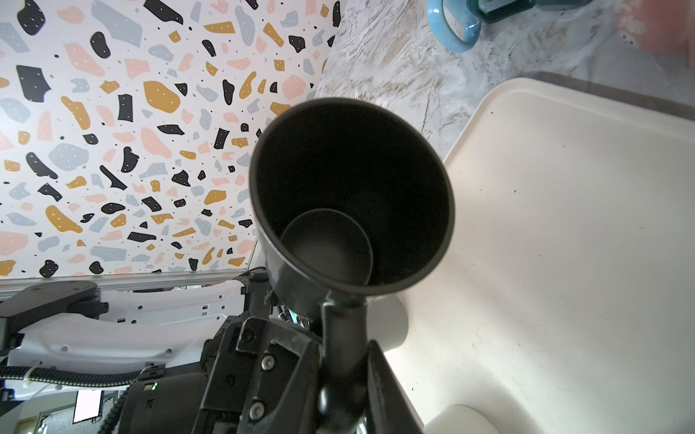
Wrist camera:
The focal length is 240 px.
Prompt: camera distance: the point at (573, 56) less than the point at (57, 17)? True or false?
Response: true

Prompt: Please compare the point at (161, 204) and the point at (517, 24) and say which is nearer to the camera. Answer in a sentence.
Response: Weighing the point at (161, 204) against the point at (517, 24) for camera distance, the nearer is the point at (517, 24).

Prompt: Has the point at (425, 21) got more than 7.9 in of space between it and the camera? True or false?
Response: true

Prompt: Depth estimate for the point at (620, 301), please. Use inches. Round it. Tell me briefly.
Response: The point at (620, 301) sits 8 in from the camera.

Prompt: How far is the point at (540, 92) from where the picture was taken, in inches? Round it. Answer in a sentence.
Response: From the lens, the point at (540, 92) is about 10 in away.

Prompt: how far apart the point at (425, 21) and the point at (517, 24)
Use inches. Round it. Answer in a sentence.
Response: The vector from the point at (425, 21) to the point at (517, 24) has a length of 6 in.

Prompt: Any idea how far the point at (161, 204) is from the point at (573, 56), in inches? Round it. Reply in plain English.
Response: Straight-line distance, the point at (161, 204) to the point at (573, 56): 32 in.

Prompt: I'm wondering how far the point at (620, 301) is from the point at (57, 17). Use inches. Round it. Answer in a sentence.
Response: A string stretched from the point at (57, 17) to the point at (620, 301) would measure 33 in.

